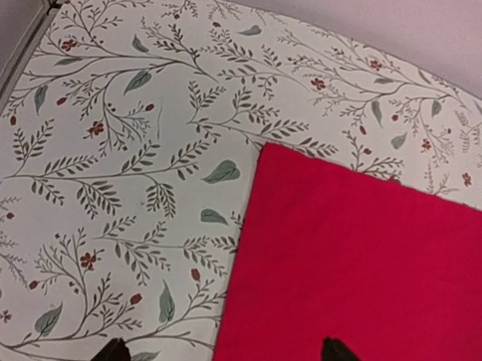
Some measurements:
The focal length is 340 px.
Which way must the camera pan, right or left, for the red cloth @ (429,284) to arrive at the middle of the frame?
right
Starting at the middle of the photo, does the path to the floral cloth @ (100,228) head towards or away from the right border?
away from
